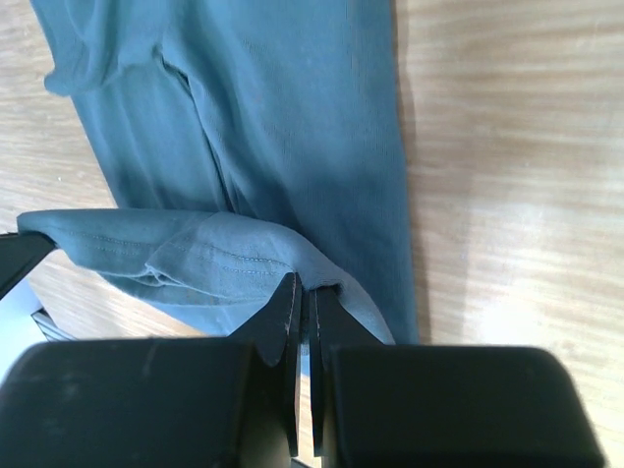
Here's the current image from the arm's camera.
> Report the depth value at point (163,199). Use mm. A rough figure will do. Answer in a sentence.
The estimated depth of point (163,199) from the camera is 258 millimetres.
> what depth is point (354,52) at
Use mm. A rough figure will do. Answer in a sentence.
From the viewpoint of this photo, point (354,52) is 145 millimetres away.
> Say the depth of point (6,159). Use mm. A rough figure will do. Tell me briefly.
The image puts point (6,159) at a depth of 389 millimetres.
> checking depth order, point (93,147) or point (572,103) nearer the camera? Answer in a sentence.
When point (93,147) and point (572,103) are compared by distance to the camera, the closer is point (572,103).
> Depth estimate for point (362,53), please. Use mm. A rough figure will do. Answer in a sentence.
Relative to the camera, point (362,53) sits at a depth of 144 millimetres.
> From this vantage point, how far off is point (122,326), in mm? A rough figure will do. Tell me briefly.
The camera is separated from point (122,326) by 476 millimetres.
